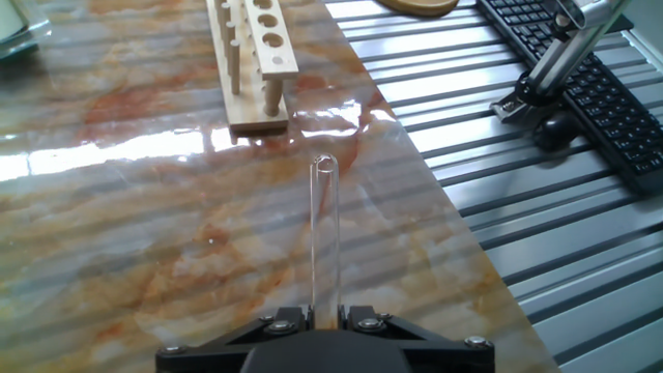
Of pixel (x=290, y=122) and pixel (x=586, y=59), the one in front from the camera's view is pixel (x=290, y=122).
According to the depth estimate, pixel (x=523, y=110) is 57.8 centimetres from the camera.
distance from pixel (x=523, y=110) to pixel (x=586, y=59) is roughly 17.8 centimetres
